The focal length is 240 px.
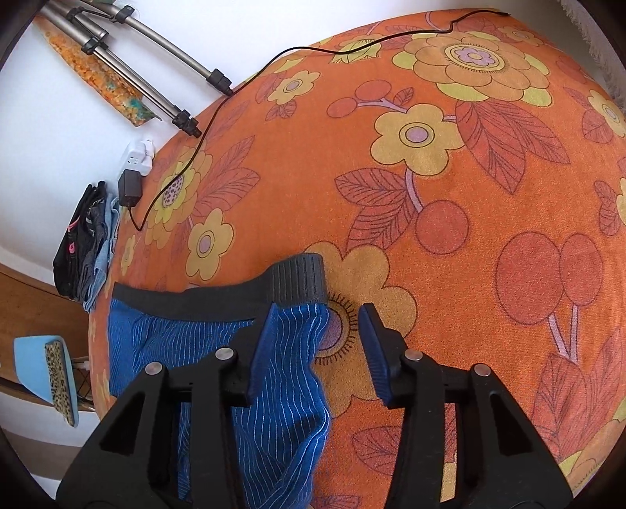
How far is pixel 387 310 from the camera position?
0.122m

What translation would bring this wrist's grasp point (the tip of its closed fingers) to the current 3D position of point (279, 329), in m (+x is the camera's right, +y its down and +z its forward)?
(-0.022, 0.011, 0.005)

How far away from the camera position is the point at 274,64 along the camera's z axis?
29.2cm

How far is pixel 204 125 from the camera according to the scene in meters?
0.319

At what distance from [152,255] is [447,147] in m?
0.342

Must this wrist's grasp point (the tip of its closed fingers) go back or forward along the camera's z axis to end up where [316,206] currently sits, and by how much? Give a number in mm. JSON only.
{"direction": "forward", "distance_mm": 36}

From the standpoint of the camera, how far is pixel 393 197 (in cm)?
14.1

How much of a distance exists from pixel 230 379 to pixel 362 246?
10.2 cm

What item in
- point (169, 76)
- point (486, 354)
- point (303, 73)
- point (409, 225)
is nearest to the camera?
point (486, 354)

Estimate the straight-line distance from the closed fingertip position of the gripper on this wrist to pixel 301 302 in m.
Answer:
0.012

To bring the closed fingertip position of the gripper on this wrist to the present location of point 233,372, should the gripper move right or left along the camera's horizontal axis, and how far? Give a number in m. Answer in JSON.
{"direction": "left", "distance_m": 0.029}

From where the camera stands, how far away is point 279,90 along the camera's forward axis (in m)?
0.251

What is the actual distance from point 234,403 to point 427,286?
0.105 m

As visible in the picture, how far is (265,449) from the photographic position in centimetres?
10.4

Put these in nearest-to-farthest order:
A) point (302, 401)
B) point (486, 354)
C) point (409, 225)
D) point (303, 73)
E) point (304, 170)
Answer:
point (486, 354)
point (302, 401)
point (409, 225)
point (304, 170)
point (303, 73)

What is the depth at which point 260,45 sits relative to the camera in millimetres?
266

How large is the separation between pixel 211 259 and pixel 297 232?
0.089m

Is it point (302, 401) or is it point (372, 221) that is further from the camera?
point (372, 221)

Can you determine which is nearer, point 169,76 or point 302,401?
point 302,401

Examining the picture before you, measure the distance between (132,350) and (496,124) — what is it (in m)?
0.411

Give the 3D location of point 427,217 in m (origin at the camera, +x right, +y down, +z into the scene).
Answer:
(0.065, -0.017, 0.128)

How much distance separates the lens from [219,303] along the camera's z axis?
0.559ft

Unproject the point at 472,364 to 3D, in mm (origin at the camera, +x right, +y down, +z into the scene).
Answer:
(79, 59, 92)

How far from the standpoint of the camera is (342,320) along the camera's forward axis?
5.17 inches

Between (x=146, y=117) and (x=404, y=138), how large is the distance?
42.2cm

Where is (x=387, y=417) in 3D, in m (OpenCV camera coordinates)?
(0.039, 0.091, 0.101)

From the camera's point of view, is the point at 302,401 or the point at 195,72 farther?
the point at 195,72
